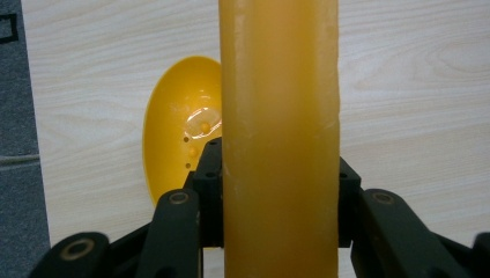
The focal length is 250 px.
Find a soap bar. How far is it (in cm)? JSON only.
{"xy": [277, 33], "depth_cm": 6.0}
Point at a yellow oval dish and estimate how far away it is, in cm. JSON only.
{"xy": [183, 117], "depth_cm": 19.9}
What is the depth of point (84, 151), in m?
0.22
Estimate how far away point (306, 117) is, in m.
0.06
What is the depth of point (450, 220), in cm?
23.0
